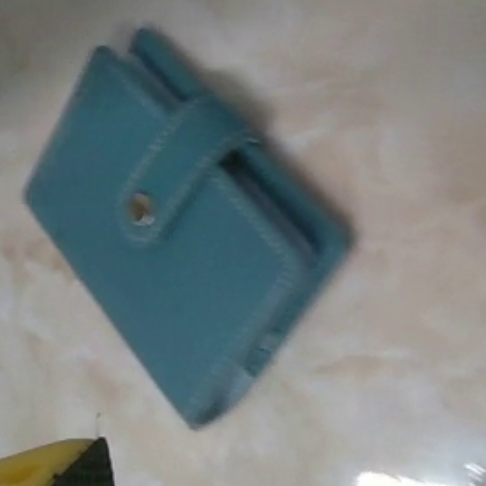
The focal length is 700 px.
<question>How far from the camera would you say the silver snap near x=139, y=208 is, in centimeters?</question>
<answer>20.6 cm</answer>
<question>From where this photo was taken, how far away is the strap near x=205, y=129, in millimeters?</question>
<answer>194 mm</answer>
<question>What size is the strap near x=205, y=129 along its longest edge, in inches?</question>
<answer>1.9 in</answer>
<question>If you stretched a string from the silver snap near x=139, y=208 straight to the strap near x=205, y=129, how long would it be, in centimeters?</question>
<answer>3.3 cm</answer>
